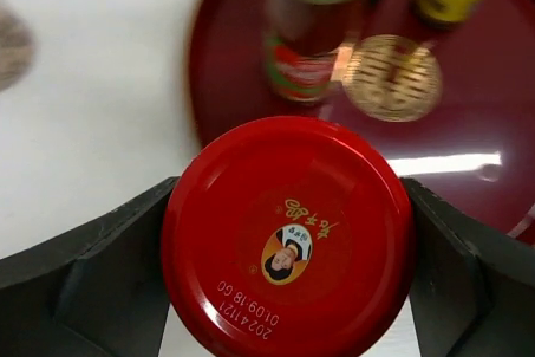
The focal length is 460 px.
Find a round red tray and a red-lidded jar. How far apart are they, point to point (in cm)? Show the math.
Round red tray: pixel (507, 137), depth ≈ 33.7 cm
Red-lidded jar: pixel (288, 228), depth ≈ 11.7 cm
Difference across the image ≈ 15.4 cm
Depth difference = 33.7 - 11.7 = 22.0 cm
Total distance = √(difference across the image² + depth difference²) = √(15.4² + 22.0²) = 26.9 cm
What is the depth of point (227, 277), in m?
0.113
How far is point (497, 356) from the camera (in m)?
0.072
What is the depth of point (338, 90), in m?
0.336
